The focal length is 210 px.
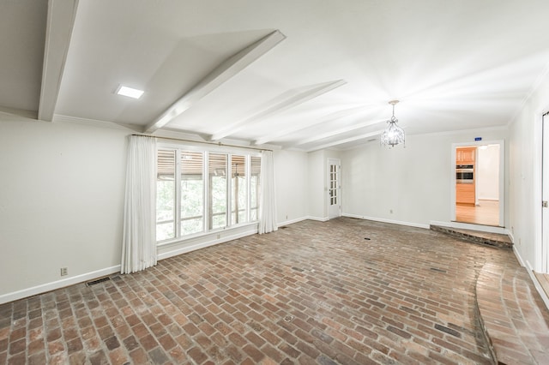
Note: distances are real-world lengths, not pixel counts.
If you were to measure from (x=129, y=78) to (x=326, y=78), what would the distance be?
2.10 metres

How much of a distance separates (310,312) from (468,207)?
8.86m

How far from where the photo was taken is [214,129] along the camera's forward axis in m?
4.30

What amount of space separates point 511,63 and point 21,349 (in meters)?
5.57

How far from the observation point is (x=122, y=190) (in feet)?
11.9

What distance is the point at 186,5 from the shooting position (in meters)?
1.37

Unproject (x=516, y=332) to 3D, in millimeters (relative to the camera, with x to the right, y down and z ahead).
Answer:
(2150, 1328, 1892)

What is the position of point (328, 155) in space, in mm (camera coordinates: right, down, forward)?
(1909, -962, 7590)

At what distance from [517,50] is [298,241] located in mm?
4480

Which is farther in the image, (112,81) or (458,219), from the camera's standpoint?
(458,219)

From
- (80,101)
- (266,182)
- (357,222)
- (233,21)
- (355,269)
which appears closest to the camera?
(233,21)

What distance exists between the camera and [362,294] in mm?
2816

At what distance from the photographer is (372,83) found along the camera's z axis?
8.90 ft

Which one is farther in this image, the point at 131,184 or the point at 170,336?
the point at 131,184

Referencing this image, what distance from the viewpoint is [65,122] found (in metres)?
3.12

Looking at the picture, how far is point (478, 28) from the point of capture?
1.68m

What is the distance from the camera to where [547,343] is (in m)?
1.75

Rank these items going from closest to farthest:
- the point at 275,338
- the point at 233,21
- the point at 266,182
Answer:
the point at 233,21 < the point at 275,338 < the point at 266,182

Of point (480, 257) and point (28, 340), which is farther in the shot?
point (480, 257)

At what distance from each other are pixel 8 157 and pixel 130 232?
176 centimetres

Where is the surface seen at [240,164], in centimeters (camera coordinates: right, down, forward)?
(-89, -46, 558)

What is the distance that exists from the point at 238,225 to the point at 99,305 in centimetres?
310

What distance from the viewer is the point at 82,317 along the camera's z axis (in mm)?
2426
